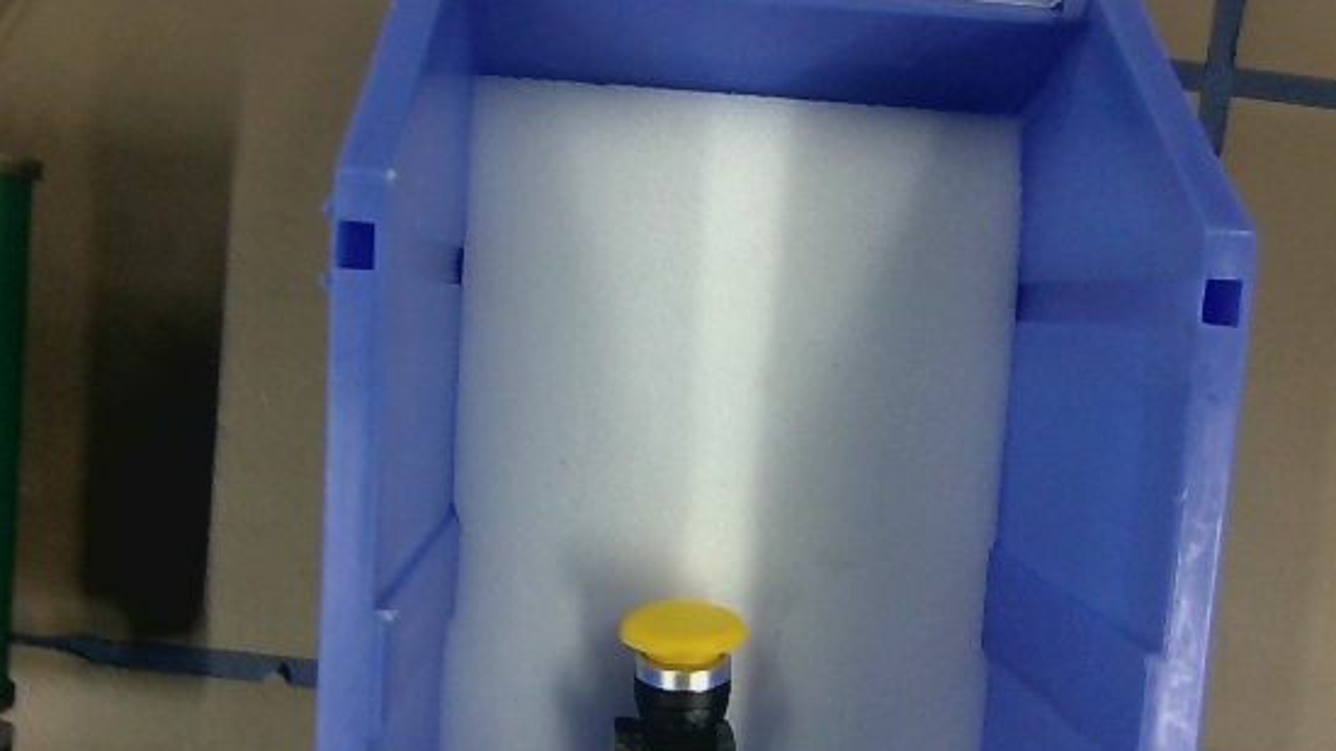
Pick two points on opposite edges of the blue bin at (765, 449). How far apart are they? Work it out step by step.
True span ≈ 20.5 cm
Opposite edges: (328, 417), (1226, 484)
Apparent span = √((1226 − 328)² + (484 − 417)²) = 900 px
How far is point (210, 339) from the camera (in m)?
0.382
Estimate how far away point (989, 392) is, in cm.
36.0
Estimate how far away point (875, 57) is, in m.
0.333
